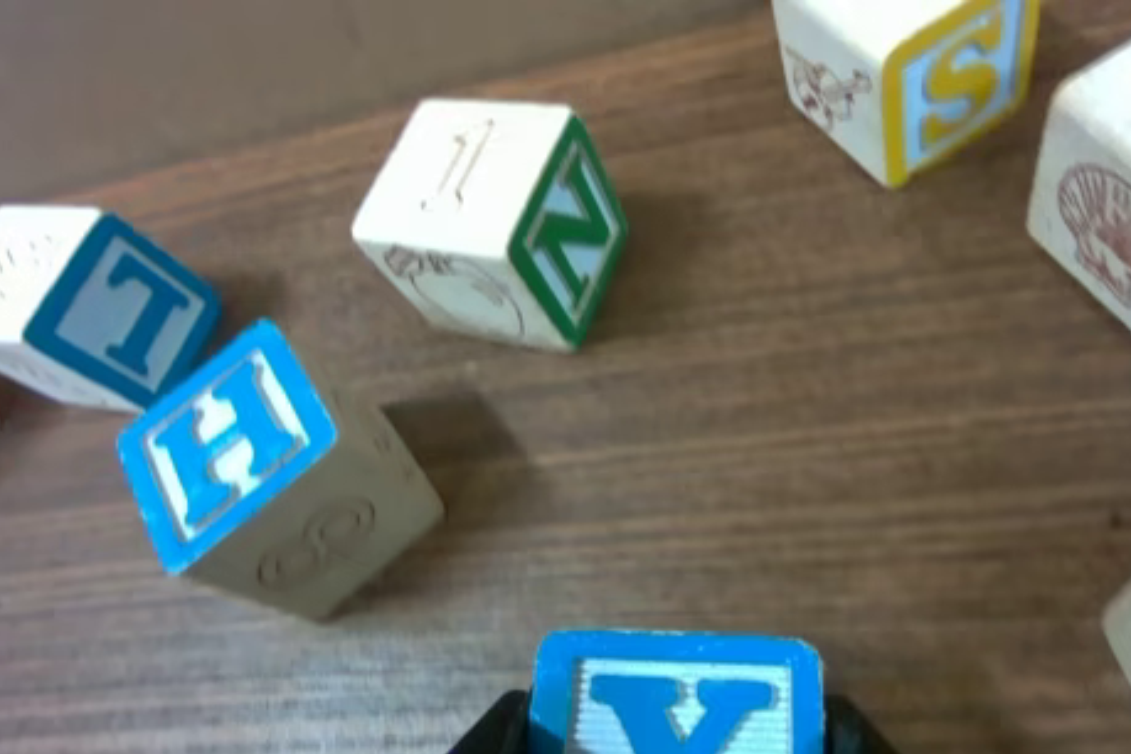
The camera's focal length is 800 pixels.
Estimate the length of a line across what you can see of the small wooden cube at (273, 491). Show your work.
Actual size ≈ 4.1 cm
Endpoints: (182, 383), (356, 588)
Size in the image = √((356 − 182)² + (588 − 383)²) = 269 px
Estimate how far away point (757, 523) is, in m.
0.12
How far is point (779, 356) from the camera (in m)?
0.13
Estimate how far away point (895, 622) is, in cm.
11.1
